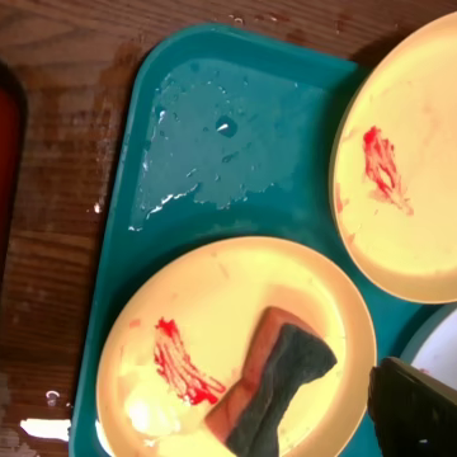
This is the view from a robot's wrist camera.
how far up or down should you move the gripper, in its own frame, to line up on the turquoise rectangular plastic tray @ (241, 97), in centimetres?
Up: 3.4 cm.
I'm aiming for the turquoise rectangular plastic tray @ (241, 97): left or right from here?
Right.
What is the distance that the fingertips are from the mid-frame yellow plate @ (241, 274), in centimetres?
17.9 cm.
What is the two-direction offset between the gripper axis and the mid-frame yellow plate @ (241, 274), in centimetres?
Right: 4.6 cm, down: 7.2 cm.
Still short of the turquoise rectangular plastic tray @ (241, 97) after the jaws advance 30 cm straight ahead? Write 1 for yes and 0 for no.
0
